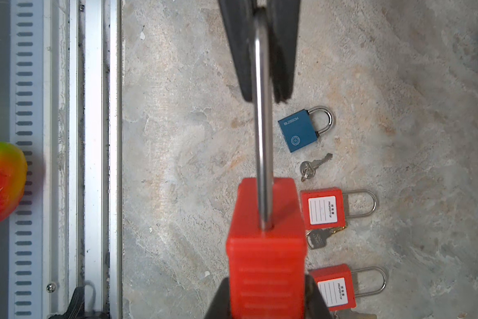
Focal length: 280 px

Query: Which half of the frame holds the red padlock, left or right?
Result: Right.
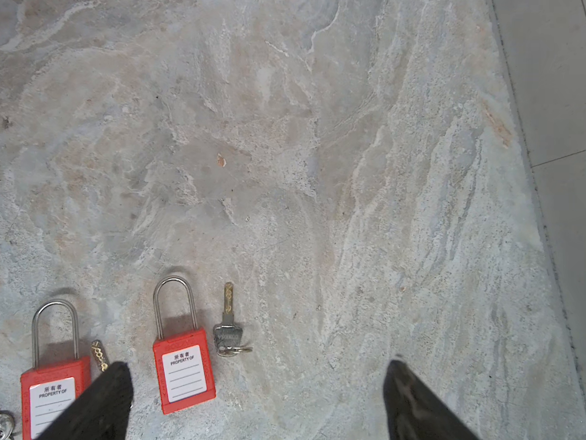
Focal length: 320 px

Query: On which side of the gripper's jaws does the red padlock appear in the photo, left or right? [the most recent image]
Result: Left.
